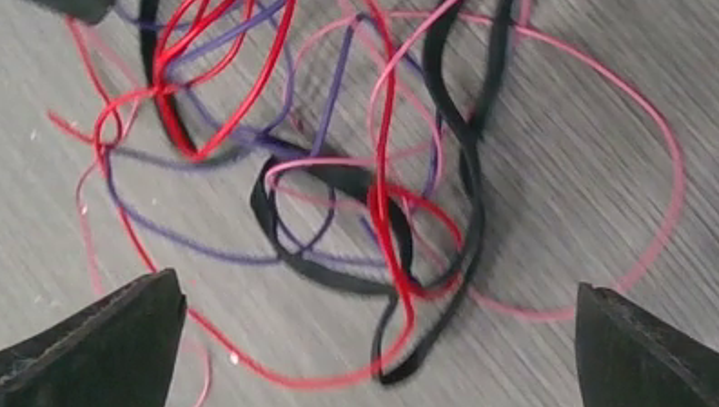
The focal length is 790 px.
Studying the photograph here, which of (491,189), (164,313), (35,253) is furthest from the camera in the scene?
(35,253)

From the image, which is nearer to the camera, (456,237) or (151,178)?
(456,237)

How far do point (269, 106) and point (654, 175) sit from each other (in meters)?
0.116

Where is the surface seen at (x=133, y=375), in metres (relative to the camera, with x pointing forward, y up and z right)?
(0.128, -0.028, -0.036)

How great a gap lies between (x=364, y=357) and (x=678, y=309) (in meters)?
0.099

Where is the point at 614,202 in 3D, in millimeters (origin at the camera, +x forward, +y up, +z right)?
(199, 0, 66)

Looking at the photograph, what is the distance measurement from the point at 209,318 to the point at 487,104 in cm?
13.2

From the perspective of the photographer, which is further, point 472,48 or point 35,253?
point 35,253

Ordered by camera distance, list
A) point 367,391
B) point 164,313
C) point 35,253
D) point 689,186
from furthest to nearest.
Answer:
point 35,253, point 367,391, point 689,186, point 164,313

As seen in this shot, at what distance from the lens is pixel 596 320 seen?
135 millimetres

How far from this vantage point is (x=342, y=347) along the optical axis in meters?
0.255

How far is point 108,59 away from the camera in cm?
27.2

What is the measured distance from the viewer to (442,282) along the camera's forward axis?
0.226m

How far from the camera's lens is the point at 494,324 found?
0.740ft

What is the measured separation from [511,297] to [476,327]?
0.051 ft

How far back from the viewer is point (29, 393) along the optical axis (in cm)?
9.3

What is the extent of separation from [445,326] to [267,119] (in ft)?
0.275

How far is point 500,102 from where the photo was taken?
0.679 feet

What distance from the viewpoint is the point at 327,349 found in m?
0.259

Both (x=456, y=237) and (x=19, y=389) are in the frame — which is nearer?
(x=19, y=389)

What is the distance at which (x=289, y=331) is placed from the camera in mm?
264

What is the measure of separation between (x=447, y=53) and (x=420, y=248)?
0.057 m

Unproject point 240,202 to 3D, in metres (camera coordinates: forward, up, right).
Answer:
(0.260, 0.000, -0.039)
